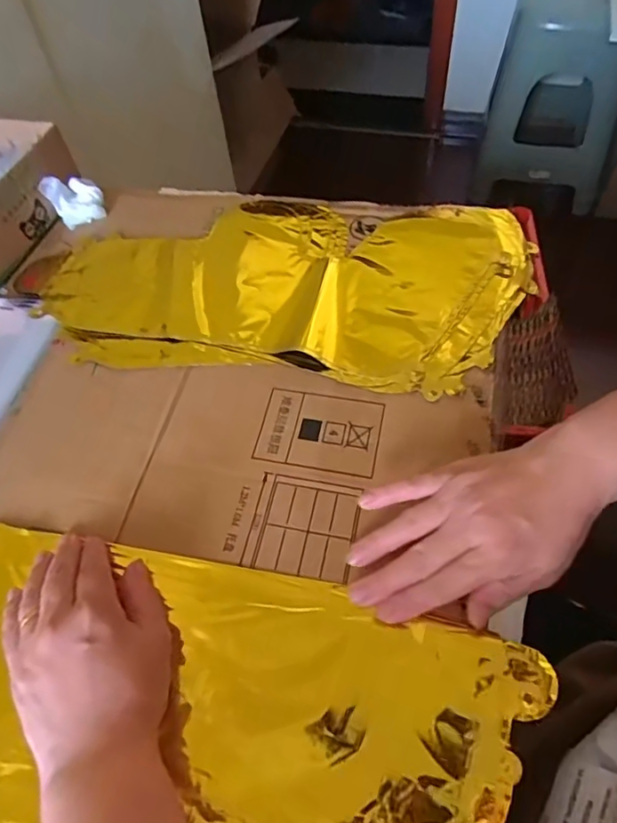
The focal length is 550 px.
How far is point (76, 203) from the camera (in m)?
0.548
